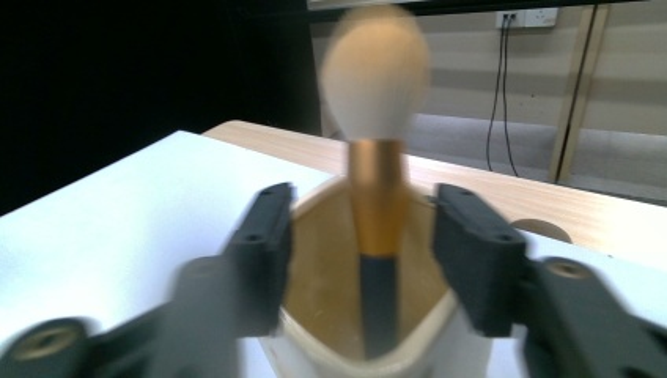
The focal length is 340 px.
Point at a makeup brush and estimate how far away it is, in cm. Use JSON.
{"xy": [376, 60], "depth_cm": 9.9}
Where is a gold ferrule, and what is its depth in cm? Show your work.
Pixel: (378, 189)
Edge pixels: (372, 140), (386, 256)
Span in pixels = √((386 − 372)² + (256 − 140)²) = 117 px
Real span ≈ 4.3 cm
Distance = focal length × real span / span in pixels = 340 × 4.3 / 117 = 12.5 cm
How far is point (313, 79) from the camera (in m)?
1.363
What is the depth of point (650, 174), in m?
1.140
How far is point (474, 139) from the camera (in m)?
1.445
